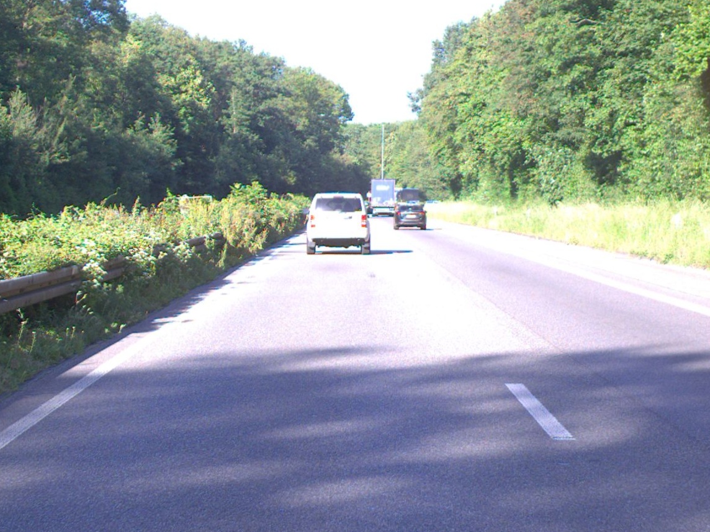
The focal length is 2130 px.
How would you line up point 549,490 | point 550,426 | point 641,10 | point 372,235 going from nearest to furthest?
point 549,490, point 550,426, point 372,235, point 641,10

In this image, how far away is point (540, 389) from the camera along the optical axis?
17.4 metres

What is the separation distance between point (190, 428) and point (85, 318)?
8.55 meters

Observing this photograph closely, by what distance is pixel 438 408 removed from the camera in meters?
15.9

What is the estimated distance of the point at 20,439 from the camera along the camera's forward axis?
13600 mm

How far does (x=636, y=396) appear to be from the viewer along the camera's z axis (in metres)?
16.9

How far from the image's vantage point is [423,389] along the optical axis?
17.4 m

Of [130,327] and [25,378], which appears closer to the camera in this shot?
[25,378]

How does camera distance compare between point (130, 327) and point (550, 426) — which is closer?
point (550, 426)

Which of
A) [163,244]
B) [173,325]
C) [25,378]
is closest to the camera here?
[25,378]

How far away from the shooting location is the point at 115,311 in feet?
81.7

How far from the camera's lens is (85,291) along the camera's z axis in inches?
959

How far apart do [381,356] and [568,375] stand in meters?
2.72

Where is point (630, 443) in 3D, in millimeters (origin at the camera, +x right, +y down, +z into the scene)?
(1760, 1125, 13574)

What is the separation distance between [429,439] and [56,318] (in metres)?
9.64

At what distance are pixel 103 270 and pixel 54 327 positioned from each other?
210 cm

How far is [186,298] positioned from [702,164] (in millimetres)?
39071

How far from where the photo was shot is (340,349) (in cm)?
2200

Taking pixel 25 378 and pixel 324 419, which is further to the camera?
pixel 25 378

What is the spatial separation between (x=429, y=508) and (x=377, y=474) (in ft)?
4.45

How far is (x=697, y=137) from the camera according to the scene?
240ft

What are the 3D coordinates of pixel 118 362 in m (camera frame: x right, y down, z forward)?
(-2.21, 0.90, 19.98)

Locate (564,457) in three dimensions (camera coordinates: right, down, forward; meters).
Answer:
(1.26, 1.15, 12.84)
